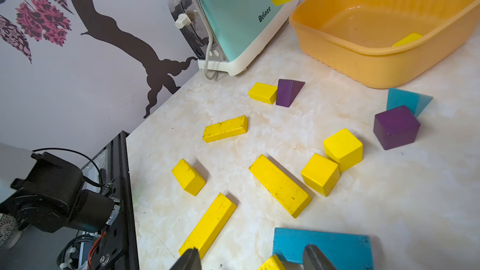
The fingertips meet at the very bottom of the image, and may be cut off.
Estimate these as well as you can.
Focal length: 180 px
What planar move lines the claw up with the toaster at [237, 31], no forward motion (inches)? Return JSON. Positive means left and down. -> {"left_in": 1.3, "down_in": -5.3}
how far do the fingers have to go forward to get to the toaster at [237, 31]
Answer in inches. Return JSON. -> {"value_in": 15.2}
